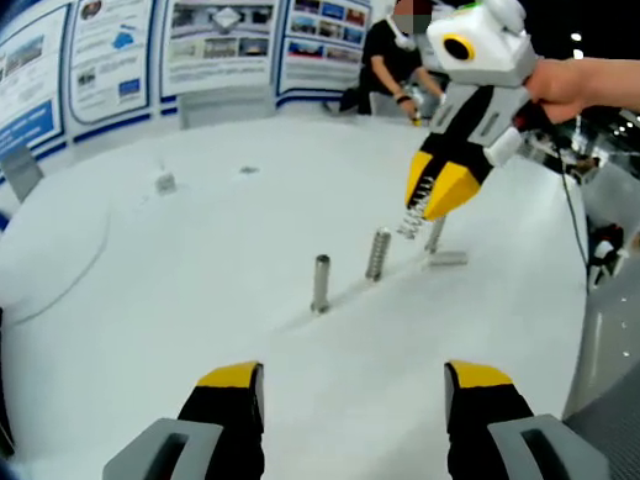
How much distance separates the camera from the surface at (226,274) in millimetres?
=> About 257 millimeters
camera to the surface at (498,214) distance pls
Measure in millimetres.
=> About 432 millimeters
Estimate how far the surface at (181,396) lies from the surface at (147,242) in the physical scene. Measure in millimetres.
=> About 218 millimeters
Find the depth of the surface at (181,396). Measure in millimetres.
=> About 148 millimeters
